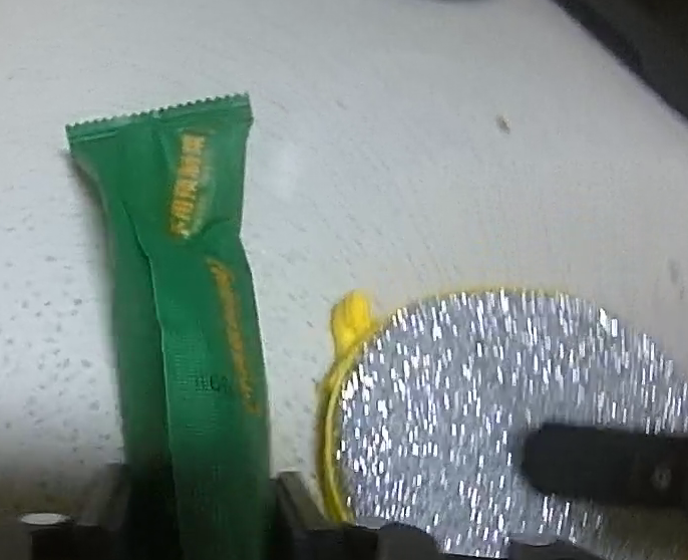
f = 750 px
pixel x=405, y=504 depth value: 18 cm.
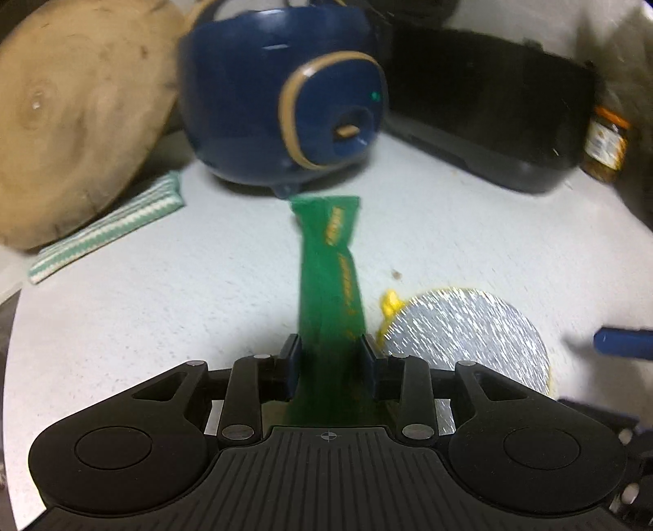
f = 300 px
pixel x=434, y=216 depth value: 26 cm.
